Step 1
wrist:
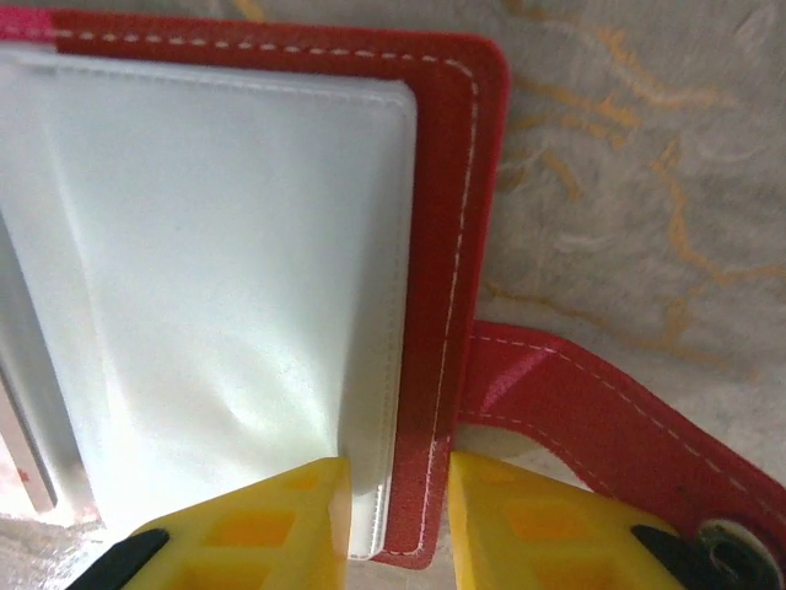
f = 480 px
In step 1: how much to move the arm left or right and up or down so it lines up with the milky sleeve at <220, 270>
Just 2.8 cm to the left and 4.4 cm up.

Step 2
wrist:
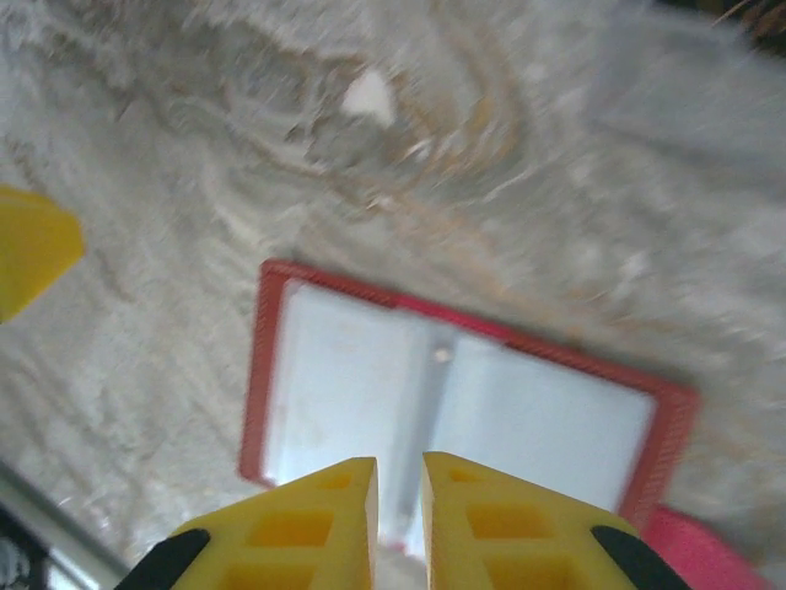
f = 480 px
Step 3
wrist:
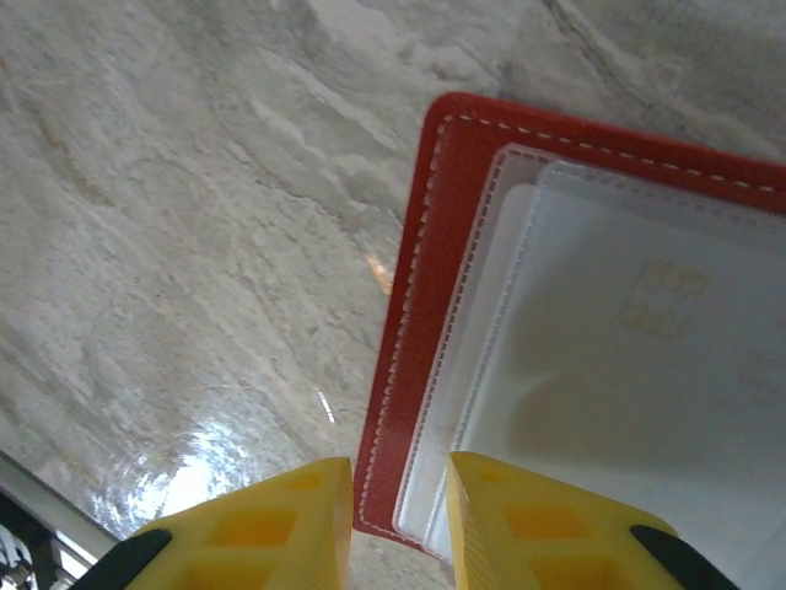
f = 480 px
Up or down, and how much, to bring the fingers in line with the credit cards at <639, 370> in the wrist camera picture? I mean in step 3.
Should be 2.8 cm up.

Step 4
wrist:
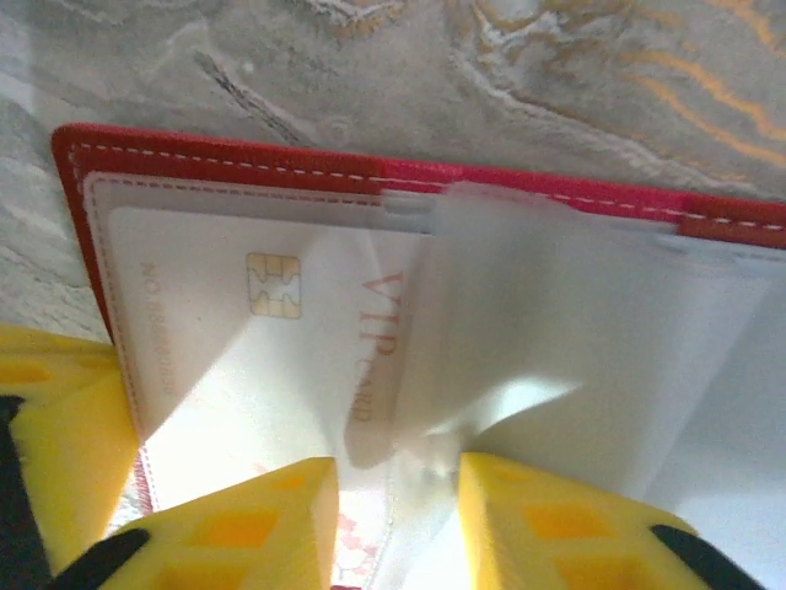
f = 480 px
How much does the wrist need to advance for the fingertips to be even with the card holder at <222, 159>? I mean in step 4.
0.6 cm forward.

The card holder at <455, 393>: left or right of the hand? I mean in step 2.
The card holder at <455, 393>? right.

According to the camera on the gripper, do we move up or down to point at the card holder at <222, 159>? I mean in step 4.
In the picture, up.

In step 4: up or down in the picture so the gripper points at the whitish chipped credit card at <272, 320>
That's a move up.

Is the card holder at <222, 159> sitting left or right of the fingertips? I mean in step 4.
Left, judging by the image.

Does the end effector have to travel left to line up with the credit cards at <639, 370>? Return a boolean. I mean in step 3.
false

